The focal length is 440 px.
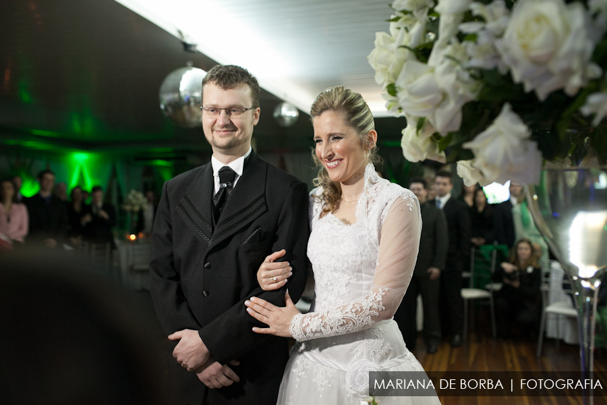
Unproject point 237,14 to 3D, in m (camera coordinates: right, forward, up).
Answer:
(-0.67, 4.47, 1.89)

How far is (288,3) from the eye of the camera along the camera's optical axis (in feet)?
13.3

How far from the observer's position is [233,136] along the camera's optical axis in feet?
4.96

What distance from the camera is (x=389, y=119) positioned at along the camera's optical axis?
9.80m

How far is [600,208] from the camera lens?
0.60 metres

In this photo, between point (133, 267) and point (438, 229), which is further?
point (133, 267)

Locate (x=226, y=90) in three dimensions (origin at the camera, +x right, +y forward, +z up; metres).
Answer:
(-0.26, 1.48, 0.37)

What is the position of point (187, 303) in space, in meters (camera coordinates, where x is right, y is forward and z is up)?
(-0.40, 1.53, -0.35)

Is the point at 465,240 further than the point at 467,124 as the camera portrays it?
Yes

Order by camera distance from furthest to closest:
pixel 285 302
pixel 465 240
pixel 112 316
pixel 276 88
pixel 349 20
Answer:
pixel 276 88, pixel 465 240, pixel 349 20, pixel 285 302, pixel 112 316

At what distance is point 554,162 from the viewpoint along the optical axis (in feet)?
2.12

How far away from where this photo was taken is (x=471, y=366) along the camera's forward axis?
15.2 ft

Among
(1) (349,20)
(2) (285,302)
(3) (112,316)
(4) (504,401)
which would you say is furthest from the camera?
(1) (349,20)

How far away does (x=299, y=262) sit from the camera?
4.96 ft

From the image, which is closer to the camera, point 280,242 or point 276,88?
point 280,242

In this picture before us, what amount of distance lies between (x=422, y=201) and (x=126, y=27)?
366 cm

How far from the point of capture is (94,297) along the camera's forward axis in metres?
0.54

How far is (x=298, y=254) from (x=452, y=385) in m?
3.20

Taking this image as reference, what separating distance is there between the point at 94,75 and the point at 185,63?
1.56 meters

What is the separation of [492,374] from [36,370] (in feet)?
14.9

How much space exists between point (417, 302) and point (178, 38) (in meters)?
4.38

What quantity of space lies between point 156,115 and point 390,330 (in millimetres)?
8943

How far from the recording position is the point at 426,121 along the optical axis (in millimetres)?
693
